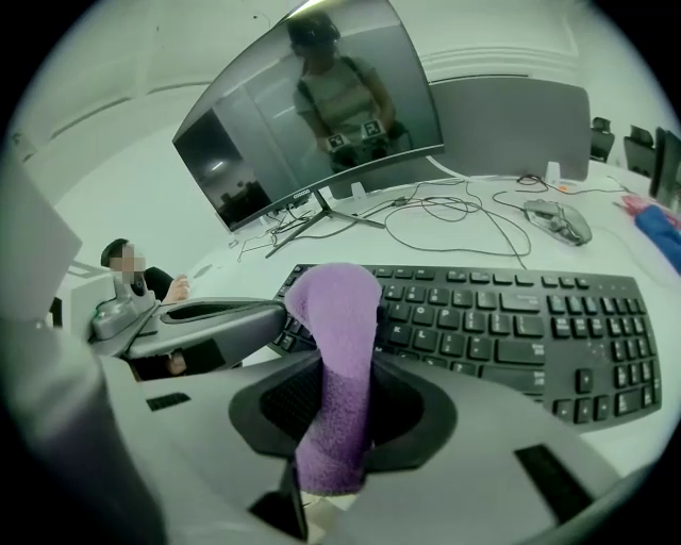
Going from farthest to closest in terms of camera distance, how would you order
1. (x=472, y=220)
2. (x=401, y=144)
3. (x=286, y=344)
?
1. (x=401, y=144)
2. (x=472, y=220)
3. (x=286, y=344)

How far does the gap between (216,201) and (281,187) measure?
0.25 metres

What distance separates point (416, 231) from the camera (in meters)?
0.25

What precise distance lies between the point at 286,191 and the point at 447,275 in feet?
1.22

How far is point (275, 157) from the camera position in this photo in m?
0.29

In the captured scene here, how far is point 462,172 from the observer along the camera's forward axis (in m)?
0.32

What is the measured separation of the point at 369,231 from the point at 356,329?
0.25m

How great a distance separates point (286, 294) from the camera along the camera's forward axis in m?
0.12

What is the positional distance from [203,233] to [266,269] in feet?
6.48

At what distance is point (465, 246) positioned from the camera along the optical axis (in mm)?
183

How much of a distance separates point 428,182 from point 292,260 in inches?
16.64

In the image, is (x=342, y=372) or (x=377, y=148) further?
(x=377, y=148)

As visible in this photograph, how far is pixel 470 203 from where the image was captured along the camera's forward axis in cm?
24.8

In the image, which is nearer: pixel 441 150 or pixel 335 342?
pixel 335 342

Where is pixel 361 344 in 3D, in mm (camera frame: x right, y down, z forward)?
(10, 44, 93)

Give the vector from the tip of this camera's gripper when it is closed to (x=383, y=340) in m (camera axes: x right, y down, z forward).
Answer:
(0.038, 0.001, 0.015)

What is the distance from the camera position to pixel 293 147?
27.5 centimetres

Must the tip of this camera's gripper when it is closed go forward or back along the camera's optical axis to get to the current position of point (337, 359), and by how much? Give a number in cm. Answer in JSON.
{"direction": "back", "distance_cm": 1.9}

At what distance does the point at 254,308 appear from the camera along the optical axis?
0.10 m

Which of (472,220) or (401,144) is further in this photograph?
(401,144)

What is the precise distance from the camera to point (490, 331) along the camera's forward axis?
86 millimetres

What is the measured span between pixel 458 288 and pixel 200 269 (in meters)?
1.23

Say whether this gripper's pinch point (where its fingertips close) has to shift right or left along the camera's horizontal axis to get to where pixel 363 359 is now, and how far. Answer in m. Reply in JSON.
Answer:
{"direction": "right", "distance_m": 0.018}

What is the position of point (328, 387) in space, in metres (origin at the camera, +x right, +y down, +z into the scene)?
(-0.010, 0.071, 0.086)

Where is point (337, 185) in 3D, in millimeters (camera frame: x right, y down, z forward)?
(-23, -304, 519)

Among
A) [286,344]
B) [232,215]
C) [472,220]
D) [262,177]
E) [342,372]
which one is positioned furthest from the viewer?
[232,215]

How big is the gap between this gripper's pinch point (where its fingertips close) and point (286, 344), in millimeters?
77
